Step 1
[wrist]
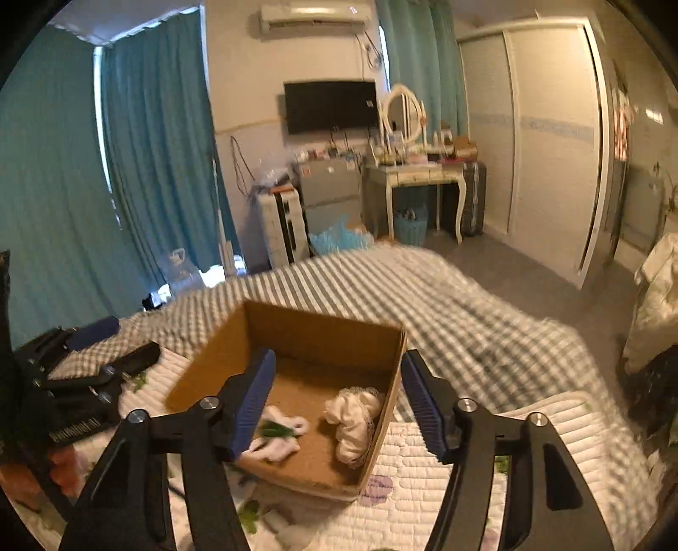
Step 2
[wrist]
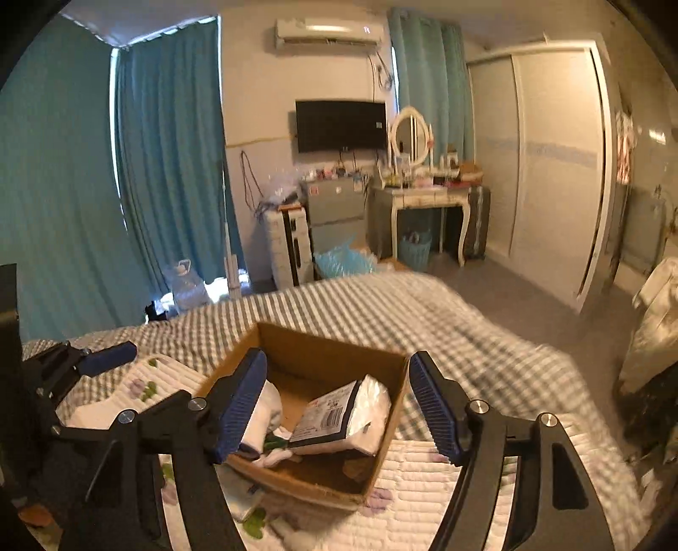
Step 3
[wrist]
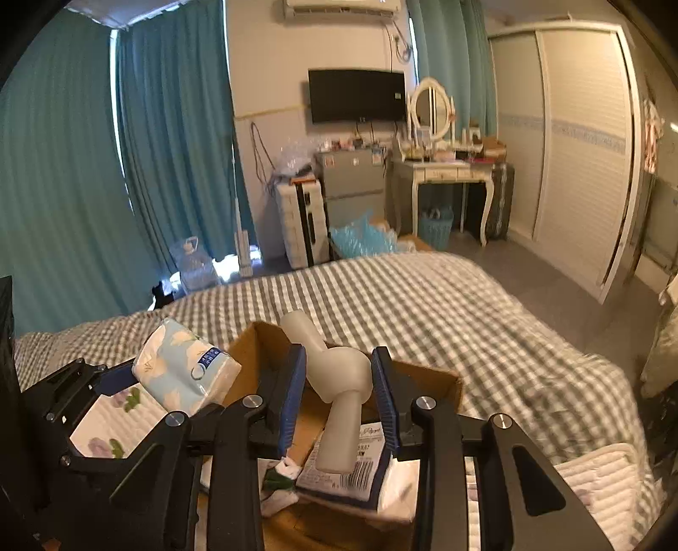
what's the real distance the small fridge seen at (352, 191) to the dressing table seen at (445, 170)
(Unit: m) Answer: 0.69 meters
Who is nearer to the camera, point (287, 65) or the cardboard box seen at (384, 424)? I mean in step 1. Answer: the cardboard box seen at (384, 424)
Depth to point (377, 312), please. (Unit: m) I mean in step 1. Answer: 0.44 meters
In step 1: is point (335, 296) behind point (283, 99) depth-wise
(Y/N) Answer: N
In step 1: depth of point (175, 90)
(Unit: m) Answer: 1.29 meters
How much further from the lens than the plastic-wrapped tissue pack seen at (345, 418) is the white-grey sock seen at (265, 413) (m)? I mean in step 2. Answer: 0.05 meters
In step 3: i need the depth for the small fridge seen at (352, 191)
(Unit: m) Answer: 1.61 meters
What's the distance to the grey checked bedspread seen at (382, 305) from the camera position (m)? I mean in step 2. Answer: 0.54 meters
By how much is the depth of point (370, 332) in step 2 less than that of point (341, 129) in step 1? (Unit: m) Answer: 1.29 meters
